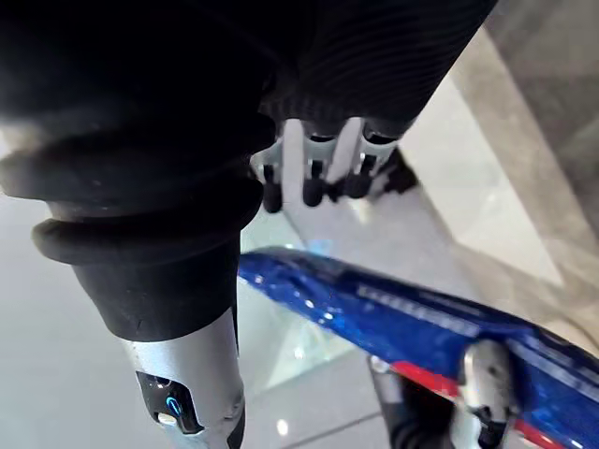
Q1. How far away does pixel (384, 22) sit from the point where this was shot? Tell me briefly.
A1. 7.0 centimetres or so.

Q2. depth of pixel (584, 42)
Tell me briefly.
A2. 19.3 centimetres.

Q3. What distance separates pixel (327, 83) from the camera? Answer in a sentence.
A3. Its depth is about 8.5 centimetres.

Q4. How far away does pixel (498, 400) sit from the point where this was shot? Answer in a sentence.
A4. I'd say 9.1 centimetres.

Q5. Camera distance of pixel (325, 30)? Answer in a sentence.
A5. I'd say 7.5 centimetres.

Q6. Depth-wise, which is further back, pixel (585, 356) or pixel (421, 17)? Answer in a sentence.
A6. It would be pixel (585, 356).

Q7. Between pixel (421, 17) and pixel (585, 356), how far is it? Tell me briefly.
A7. ~11.2 centimetres

